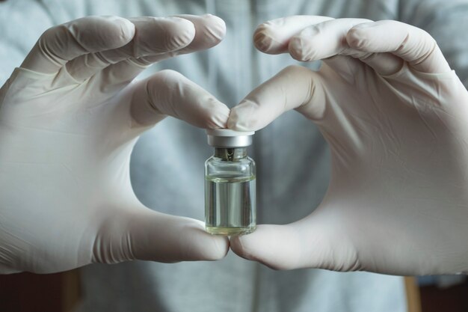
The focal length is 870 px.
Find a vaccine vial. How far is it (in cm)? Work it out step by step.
Pixel: (229, 184)
Opposite edges: (229, 129), (230, 235)
Apparent span = sqrt((230 - 229)^2 + (235 - 129)^2) = 106 px
Physical span: about 5.2 cm
Distance from the camera = focal length * physical span / apparent span = 870 * 5.2 / 106 = 42.7 cm
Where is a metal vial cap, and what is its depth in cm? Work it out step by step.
Pixel: (229, 138)
Opposite edges: (208, 137), (251, 139)
Apparent span = sqrt((251 - 208)^2 + (139 - 137)^2) = 43 px
Physical span: about 2.0 cm
Distance from the camera = focal length * physical span / apparent span = 870 * 2.0 / 43 = 40.5 cm
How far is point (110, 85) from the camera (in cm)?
43.5
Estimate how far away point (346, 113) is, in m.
0.44
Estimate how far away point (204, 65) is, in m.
0.53
